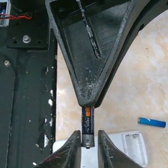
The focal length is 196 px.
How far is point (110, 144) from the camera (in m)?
0.116
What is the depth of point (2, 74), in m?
0.314
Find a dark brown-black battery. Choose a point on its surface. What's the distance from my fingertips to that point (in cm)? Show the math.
Where the fingertips would meet: pixel (89, 135), depth ≈ 14.9 cm
Dark brown-black battery: pixel (87, 123), depth ≈ 14.1 cm
Forward = object depth - fingertip depth = 14.1 - 14.9 = -0.8 cm
Right of the fingertips ≈ -0.1 cm
Down from the fingertips ≈ -1.0 cm
Total distance = √(forward² + right² + down²) = √((-0.8)² + (-0.1)² + (-1.0)²) = 1.3 cm
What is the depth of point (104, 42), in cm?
13.4
